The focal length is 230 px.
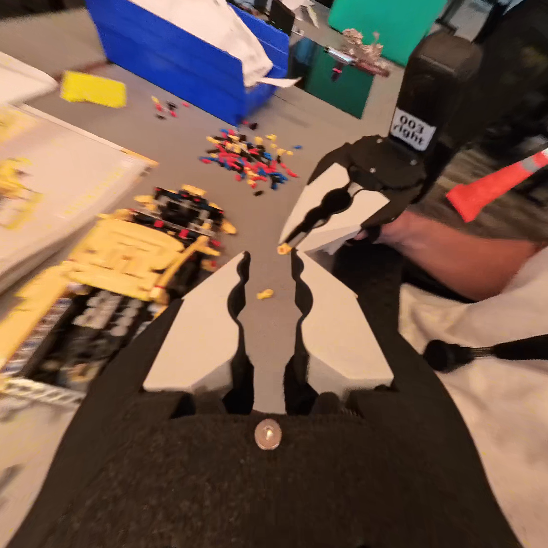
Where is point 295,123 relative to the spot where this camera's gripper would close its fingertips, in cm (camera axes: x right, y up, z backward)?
(4.7, 31.2, -34.6)

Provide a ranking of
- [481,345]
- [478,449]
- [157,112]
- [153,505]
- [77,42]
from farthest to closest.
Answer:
[77,42] > [157,112] > [481,345] > [478,449] > [153,505]

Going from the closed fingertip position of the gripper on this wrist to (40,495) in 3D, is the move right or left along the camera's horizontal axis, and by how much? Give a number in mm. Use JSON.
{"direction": "left", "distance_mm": 45}

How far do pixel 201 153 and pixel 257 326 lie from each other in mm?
292

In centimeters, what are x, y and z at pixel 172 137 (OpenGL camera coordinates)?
(-16.3, 21.9, -36.7)

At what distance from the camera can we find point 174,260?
19.3 cm

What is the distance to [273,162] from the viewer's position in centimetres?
40.5

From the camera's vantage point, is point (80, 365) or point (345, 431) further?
point (80, 365)

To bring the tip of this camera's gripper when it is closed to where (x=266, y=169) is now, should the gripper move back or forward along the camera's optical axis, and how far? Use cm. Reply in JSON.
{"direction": "forward", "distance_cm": 23.5}

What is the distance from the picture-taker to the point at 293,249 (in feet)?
0.453

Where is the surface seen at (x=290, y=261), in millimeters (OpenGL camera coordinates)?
(22, 17, -310)

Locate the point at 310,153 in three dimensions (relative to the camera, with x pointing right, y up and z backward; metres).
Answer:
(0.072, 0.240, -0.457)

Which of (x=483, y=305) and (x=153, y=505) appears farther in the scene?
(x=483, y=305)

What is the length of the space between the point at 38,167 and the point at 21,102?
0.444 feet

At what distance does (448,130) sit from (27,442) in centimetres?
126.2

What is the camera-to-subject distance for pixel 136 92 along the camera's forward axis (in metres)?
0.399

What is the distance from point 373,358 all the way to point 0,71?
0.587 m

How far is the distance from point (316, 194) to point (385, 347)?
0.546ft

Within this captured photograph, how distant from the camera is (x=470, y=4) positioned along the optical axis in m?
3.529

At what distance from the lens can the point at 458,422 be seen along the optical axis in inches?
2.18

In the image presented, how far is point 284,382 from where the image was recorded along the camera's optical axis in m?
0.231

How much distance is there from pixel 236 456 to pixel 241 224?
294 millimetres

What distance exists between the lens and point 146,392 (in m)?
0.062

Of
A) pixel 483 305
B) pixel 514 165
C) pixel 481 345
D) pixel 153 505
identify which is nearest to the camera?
pixel 153 505

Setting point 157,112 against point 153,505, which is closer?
point 153,505

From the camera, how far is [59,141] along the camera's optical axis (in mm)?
300

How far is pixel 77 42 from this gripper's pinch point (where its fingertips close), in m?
0.613
